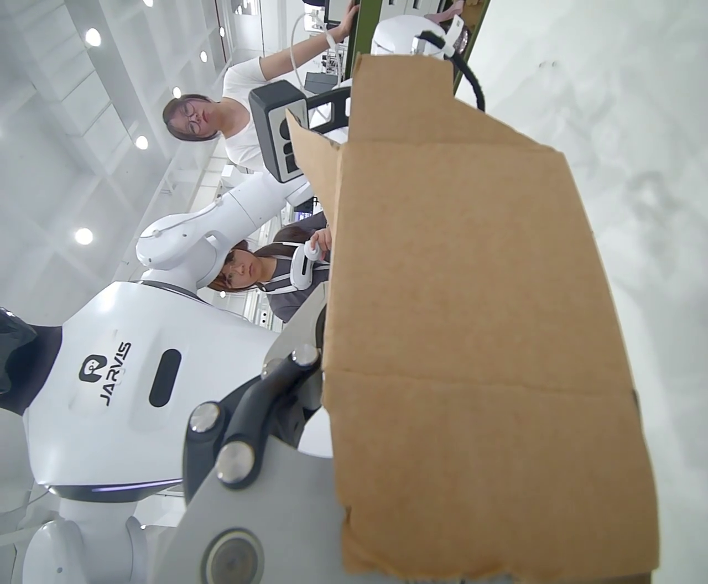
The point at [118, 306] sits thirty-five centimetres from the camera.
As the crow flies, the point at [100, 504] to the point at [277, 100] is forty-nine centimetres.
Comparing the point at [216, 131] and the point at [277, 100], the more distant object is the point at [216, 131].
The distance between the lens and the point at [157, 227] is forty-six centimetres.
